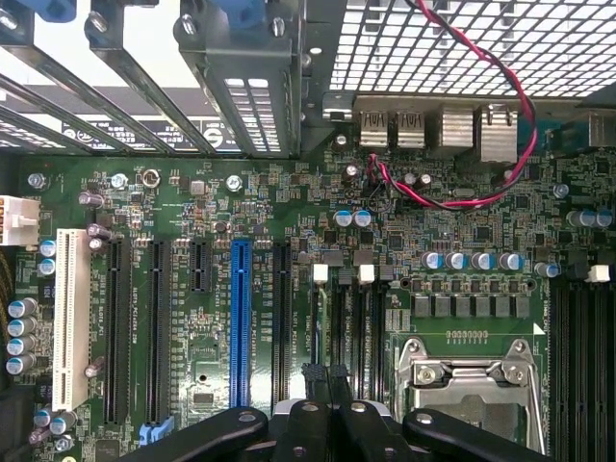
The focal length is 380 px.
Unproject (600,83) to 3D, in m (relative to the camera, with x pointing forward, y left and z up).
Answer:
(0.148, -0.116, 0.060)

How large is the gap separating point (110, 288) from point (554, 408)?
0.235 meters

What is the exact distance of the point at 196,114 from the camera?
0.132 m

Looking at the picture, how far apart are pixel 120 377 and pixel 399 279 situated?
150mm

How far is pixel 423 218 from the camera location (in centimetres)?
19.7

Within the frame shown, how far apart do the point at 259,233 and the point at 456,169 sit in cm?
10.8

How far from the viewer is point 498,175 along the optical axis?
19.5 centimetres

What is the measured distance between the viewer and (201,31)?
8.6cm

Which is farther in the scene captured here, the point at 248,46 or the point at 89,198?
the point at 89,198

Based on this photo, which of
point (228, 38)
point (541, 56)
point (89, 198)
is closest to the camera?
point (228, 38)

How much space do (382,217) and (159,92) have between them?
0.123m

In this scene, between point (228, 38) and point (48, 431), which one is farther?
point (48, 431)

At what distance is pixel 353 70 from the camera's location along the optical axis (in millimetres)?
140

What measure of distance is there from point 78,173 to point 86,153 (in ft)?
0.040

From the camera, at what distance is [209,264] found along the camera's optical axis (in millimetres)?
192

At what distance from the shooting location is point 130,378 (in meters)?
0.191

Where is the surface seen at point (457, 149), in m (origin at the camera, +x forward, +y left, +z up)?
(0.177, -0.071, 0.040)

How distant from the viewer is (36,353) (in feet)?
0.623

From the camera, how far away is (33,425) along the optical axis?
0.606 feet

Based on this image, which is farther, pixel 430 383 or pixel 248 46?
pixel 430 383

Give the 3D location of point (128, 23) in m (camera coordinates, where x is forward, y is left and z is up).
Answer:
(0.088, 0.042, 0.050)

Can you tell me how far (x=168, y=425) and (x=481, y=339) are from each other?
0.165 meters

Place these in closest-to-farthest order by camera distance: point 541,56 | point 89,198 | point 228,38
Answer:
point 228,38 < point 541,56 < point 89,198
